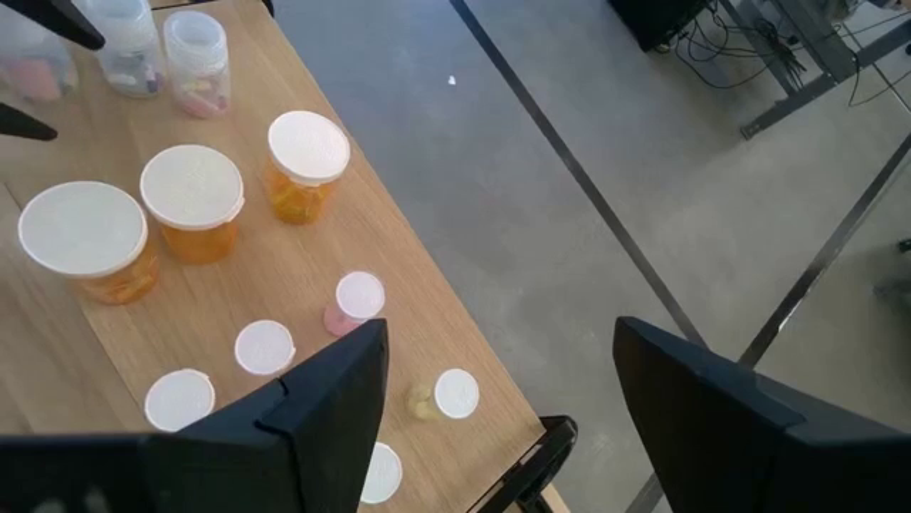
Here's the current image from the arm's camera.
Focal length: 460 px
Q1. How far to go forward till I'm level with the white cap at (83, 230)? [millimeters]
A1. 99 millimeters

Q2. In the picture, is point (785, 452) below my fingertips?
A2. yes

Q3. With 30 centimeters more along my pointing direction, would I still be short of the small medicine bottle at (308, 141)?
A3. no

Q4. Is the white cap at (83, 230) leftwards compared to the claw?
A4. yes

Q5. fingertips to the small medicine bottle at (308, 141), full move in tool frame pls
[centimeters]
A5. 10.1 centimeters to the left, 2.6 centimeters up and 17.5 centimeters forward

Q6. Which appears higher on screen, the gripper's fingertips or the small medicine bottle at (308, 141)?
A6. the small medicine bottle at (308, 141)

